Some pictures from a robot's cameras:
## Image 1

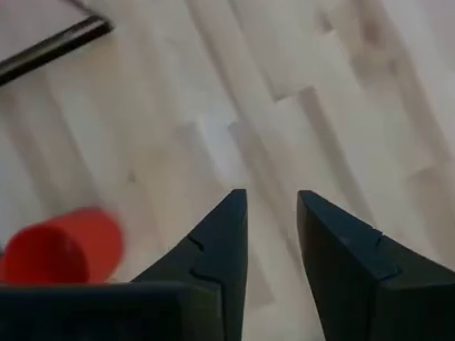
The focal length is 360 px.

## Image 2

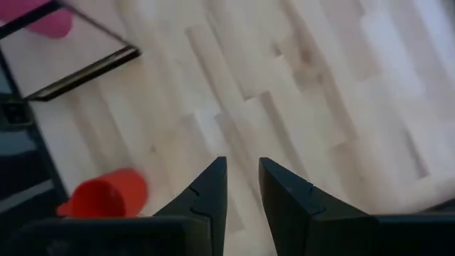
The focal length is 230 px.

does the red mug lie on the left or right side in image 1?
Left
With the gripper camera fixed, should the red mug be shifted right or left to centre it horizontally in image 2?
Right
